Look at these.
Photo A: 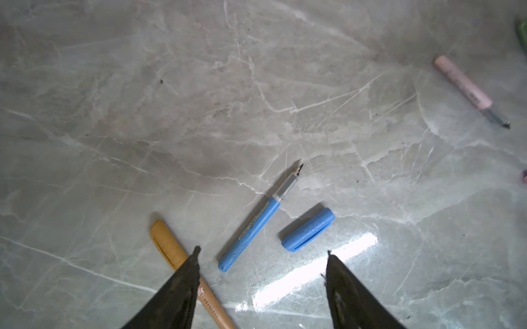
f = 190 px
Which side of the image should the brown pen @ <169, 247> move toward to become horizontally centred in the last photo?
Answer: right
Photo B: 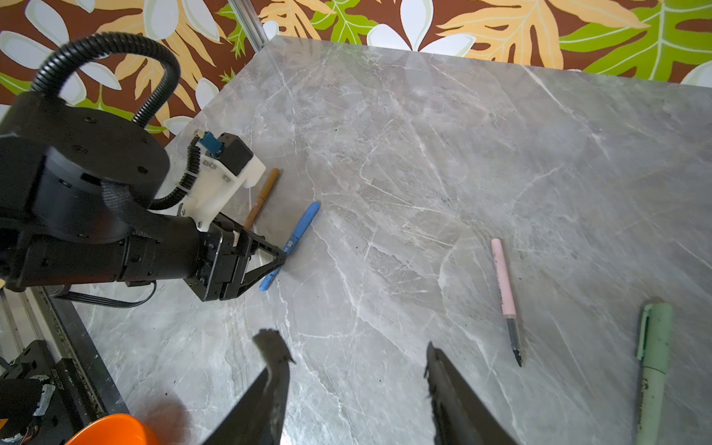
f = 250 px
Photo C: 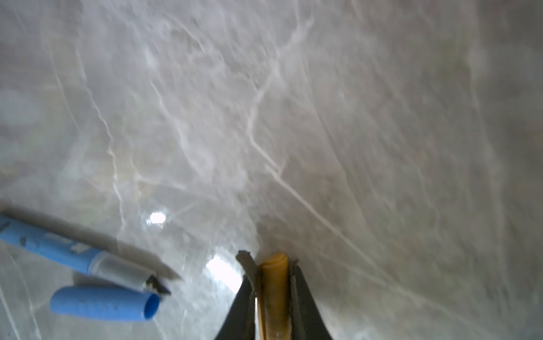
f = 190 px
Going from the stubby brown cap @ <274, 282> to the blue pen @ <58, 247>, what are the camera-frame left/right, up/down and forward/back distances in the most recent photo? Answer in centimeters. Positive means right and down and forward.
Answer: (-11.8, -1.0, +1.4)
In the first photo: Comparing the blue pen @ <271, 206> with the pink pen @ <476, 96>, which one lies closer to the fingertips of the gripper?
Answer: blue pen
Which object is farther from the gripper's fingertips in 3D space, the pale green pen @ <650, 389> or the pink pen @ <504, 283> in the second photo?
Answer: pale green pen
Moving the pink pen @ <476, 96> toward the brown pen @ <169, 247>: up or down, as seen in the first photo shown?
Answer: down
